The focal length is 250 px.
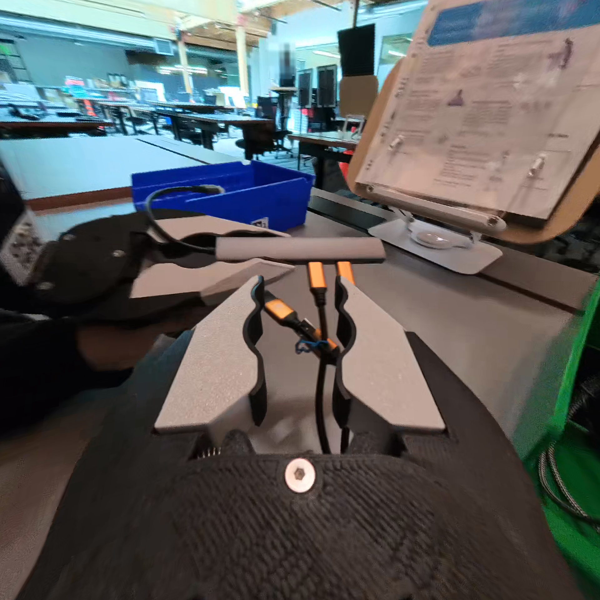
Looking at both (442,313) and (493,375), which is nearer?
(493,375)

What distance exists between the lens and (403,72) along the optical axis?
1.383 ft

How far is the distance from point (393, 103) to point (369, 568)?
0.56m

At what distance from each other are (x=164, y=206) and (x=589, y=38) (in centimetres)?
65.3

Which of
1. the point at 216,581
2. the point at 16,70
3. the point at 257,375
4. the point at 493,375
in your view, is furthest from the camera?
the point at 16,70

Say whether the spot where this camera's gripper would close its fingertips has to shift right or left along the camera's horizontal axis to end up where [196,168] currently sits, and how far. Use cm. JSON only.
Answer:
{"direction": "left", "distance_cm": 22.1}

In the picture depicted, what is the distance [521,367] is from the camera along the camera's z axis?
275 millimetres

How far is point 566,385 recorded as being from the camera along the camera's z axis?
0.448ft

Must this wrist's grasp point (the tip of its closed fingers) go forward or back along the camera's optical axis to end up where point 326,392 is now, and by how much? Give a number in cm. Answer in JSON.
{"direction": "forward", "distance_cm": 8.9}

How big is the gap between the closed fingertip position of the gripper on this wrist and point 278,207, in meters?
0.38

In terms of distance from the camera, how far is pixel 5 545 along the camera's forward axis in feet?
0.49

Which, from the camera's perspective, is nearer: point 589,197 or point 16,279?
point 16,279

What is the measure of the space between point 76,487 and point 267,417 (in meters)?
0.18

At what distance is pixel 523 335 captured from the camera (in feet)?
1.03

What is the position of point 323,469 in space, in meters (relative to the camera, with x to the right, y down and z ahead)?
(0.005, 0.034, 0.051)

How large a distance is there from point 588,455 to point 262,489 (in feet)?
0.99

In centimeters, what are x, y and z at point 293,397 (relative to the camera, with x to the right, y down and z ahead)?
(-0.6, 9.2, 23.5)

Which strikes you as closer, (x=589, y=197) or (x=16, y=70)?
(x=589, y=197)

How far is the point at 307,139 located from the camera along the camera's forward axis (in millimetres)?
2042

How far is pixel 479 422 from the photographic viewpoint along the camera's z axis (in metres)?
0.06

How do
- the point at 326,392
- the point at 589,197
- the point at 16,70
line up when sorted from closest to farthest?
the point at 326,392 → the point at 589,197 → the point at 16,70

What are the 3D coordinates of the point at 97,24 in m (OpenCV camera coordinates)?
(-3.648, -4.951, 4.524)

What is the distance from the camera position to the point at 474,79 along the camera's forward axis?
36.3cm

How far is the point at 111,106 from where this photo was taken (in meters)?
4.14

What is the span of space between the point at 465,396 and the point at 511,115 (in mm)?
451

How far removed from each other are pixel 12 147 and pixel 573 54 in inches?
68.97

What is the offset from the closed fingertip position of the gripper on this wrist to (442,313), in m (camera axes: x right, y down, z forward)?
(0.195, 0.033, 0.191)
